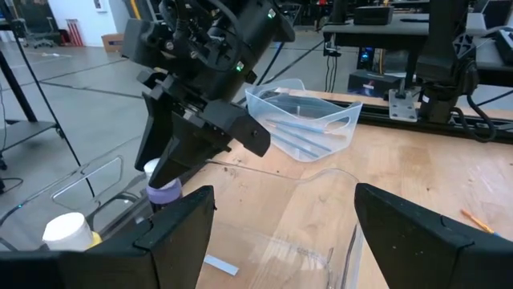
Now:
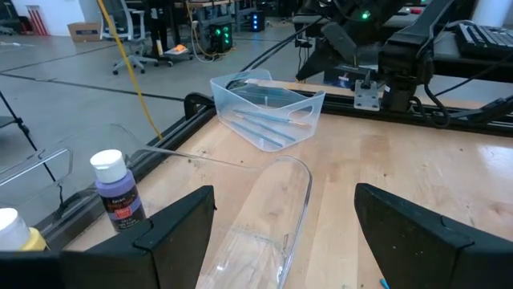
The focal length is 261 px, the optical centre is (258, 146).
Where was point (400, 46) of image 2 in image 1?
[438, 57]
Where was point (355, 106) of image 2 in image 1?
[391, 116]
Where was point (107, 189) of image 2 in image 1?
[158, 196]
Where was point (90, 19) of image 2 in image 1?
[121, 30]
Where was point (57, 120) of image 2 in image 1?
[90, 126]
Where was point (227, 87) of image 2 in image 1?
[261, 96]
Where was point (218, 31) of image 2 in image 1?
hidden
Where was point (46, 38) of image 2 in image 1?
[82, 48]
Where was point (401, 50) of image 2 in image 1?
[442, 60]
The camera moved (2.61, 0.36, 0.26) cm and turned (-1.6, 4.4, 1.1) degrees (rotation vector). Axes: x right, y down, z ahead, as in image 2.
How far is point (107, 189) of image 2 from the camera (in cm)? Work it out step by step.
Match in image 1: (158, 196)
Lens distortion: small
Corrected for the turn = (158, 196) rotated by (1.6, -4.4, -1.1) degrees = (136, 192)
Parallax in x = 136 - 107 = 29 px
Pixels from centre = 136 - 258 = -122 px
Depth = (focal length * move right - pixels from centre * move ahead) / parallax = (261 * 2.61 - (-122) * 0.26) / 29 = (681.21 - (-31.72)) / 29 = 712.93 / 29 = 24.6 cm
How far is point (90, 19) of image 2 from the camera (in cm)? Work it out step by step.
Match in image 1: (121, 30)
Lens distortion: small
Corrected for the turn = (121, 30) rotated by (1.6, -4.4, -1.1) degrees = (90, 19)
Parallax in x = 90 - 90 = 0 px, too small to triangulate
Estimated depth ~ 498.2 cm
